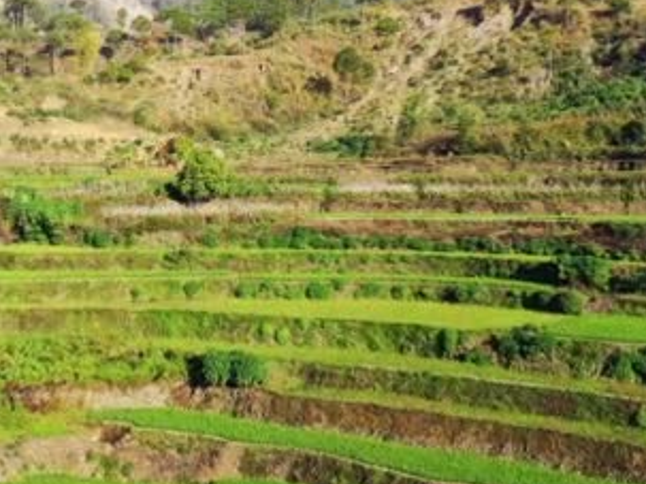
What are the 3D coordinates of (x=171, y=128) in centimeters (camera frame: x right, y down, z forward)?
(-1191, -891, 7744)

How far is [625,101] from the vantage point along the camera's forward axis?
62.8 m

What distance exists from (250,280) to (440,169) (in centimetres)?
1513

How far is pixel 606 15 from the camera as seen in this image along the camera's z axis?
82.0 meters

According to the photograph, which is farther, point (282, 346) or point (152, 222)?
point (152, 222)

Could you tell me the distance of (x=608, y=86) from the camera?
68.6m

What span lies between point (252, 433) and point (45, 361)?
682cm

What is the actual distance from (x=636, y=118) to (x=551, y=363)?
102 ft

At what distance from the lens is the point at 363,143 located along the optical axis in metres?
62.8

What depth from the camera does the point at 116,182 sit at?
1919 inches

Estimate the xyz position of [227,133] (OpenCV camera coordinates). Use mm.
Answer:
(-7571, -8599, 78107)

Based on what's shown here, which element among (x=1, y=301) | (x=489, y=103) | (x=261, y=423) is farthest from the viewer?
(x=489, y=103)

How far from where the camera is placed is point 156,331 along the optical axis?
102 ft

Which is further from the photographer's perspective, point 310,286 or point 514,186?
point 514,186

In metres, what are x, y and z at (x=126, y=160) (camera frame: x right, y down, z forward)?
(-12.47, -5.15, 62.29)

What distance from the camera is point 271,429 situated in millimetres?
26505

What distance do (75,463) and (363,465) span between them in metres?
7.70

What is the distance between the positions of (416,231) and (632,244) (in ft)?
25.3

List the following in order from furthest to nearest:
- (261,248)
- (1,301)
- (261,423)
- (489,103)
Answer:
(489,103) → (261,248) → (1,301) → (261,423)

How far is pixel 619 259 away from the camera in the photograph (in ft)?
112

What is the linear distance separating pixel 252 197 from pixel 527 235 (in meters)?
12.6

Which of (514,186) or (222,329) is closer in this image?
(222,329)

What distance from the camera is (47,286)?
112ft
